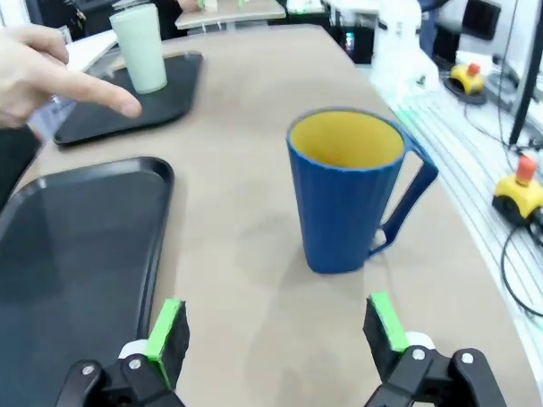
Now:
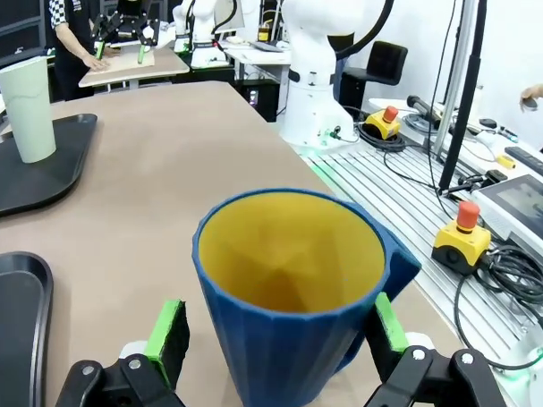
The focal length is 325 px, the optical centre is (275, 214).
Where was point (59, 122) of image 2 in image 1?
[169, 59]
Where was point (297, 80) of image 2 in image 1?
[385, 28]
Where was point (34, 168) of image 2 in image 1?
[149, 96]
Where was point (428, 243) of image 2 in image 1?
[490, 192]
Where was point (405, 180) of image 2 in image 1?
[481, 134]
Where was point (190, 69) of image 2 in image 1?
[285, 11]
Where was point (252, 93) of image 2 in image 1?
[349, 38]
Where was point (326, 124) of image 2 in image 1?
[413, 73]
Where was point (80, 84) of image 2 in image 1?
[176, 24]
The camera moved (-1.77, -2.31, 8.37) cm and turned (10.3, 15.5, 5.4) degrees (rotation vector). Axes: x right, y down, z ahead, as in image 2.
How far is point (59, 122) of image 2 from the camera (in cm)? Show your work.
Match in image 1: (169, 59)
Lens distortion: too large to triangulate
Depth: about 53.5 cm
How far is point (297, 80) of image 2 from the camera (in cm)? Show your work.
Match in image 1: (385, 28)
Lens distortion: too large to triangulate
Depth: about 74.0 cm
